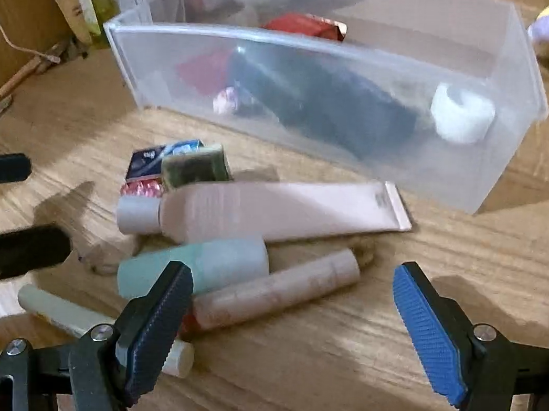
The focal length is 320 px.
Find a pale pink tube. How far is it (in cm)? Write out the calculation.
Position in the image: (281, 288)
Edge pixels: (269, 275), (281, 312)
Size in the image = √((281 - 269)² + (312 - 275)²) = 39 px
Real size ≈ 1.6 cm
Depth = focal length × real size / size in the image = 320 × 1.6 / 39 = 13.1 cm
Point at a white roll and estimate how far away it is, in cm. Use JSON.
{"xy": [462, 112], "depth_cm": 11.4}
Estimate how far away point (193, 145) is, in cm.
19.3
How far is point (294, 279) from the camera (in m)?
0.13
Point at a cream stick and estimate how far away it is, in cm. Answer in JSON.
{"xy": [61, 312], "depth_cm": 11.9}
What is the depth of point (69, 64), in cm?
33.8
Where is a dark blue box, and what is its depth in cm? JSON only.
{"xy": [150, 160], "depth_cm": 18.8}
